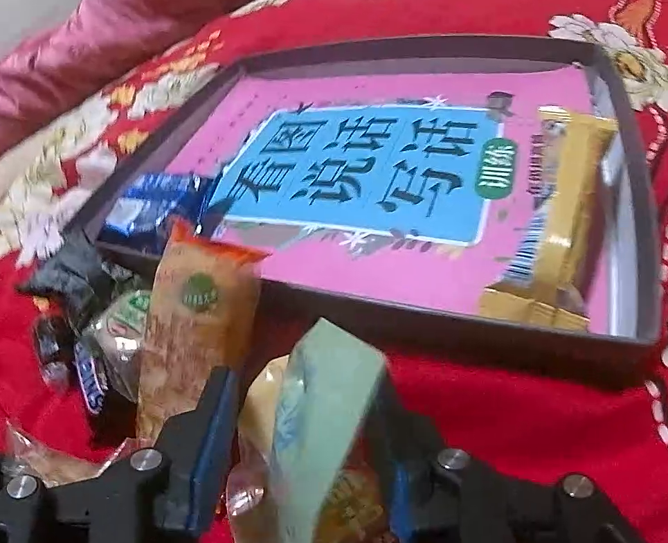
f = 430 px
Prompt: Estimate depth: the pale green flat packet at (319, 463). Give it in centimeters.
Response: 8.8 centimetres

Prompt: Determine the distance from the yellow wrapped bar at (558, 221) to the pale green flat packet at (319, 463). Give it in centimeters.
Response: 11.1 centimetres

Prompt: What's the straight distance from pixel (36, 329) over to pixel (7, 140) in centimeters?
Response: 67.5 centimetres

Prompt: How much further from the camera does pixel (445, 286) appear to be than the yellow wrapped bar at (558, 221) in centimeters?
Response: 3.2 centimetres

